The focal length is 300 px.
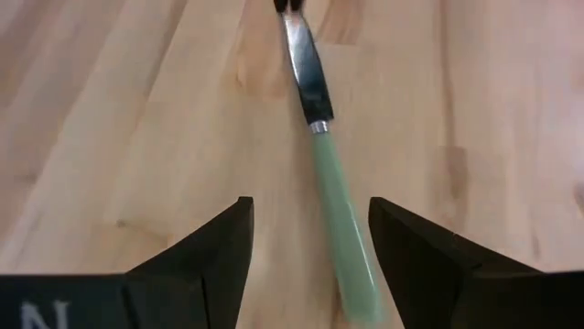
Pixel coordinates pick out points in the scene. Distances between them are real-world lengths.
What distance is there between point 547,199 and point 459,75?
0.287 feet

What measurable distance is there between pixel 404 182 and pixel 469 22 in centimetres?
13.2

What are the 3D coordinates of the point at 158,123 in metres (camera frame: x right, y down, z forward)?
(-0.082, -0.026, 0.181)

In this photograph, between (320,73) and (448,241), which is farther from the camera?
(320,73)

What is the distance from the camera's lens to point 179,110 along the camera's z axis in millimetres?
184

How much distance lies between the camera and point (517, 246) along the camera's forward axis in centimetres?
15.2

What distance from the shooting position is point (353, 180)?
0.547 ft

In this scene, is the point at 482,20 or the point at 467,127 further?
the point at 482,20

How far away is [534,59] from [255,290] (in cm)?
22.6

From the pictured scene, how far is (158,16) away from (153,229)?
0.506 ft

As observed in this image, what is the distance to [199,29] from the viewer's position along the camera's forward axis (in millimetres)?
208

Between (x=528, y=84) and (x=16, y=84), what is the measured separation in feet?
1.097

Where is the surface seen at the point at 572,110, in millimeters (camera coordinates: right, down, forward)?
(171, -33, 180)

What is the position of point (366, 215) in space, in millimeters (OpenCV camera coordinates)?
(40, 27, 159)

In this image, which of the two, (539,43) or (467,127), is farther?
(539,43)

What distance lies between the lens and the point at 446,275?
65 millimetres

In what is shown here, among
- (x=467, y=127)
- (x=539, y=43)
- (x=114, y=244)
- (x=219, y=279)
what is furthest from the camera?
(x=539, y=43)

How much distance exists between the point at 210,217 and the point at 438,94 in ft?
0.513

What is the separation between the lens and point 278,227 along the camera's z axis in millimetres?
158

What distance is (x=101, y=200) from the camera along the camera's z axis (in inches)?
6.47

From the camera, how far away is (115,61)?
0.198m

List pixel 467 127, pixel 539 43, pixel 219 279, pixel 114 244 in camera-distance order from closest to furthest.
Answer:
pixel 219 279, pixel 114 244, pixel 467 127, pixel 539 43

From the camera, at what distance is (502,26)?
0.670 feet
